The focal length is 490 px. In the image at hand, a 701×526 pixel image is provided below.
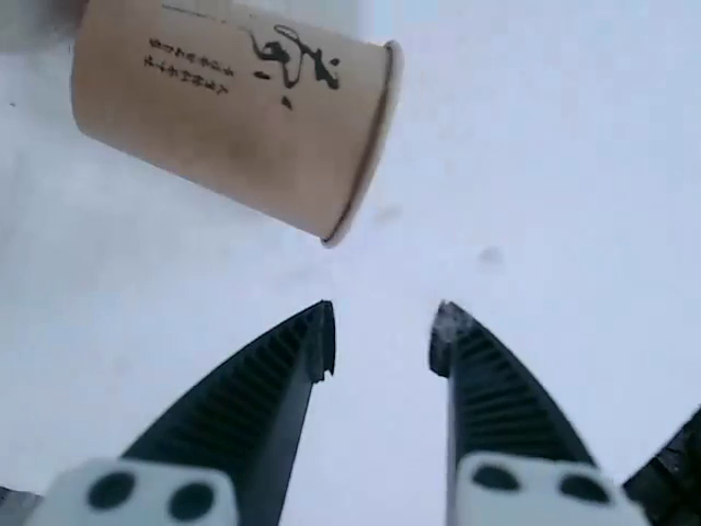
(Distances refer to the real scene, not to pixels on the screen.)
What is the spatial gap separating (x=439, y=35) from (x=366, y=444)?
21.5cm

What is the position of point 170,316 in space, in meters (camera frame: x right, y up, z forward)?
(-0.090, -0.025, 0.232)

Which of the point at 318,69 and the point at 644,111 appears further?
the point at 644,111

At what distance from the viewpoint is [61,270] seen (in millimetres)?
214

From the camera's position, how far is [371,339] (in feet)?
0.845

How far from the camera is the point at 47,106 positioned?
190 millimetres

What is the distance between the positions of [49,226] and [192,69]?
0.408 ft

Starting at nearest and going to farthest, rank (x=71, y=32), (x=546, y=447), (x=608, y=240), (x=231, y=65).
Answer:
(x=546, y=447) → (x=231, y=65) → (x=71, y=32) → (x=608, y=240)

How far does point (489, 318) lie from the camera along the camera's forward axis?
266 mm

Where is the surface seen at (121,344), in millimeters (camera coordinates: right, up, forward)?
(-113, -38, 232)

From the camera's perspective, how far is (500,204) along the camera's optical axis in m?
0.244

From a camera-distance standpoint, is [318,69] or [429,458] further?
[429,458]

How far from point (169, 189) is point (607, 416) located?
11.16 inches

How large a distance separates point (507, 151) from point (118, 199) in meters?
0.176

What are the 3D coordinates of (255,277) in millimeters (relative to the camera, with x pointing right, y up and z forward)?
(-51, -7, 234)

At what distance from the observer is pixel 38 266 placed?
0.692ft

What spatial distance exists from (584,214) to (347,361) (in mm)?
144

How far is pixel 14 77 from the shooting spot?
18.4 cm

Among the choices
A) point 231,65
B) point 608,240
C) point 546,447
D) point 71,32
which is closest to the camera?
point 546,447

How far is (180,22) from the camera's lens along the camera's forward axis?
0.407 feet

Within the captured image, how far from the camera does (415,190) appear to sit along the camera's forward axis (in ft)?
0.764

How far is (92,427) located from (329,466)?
126 millimetres
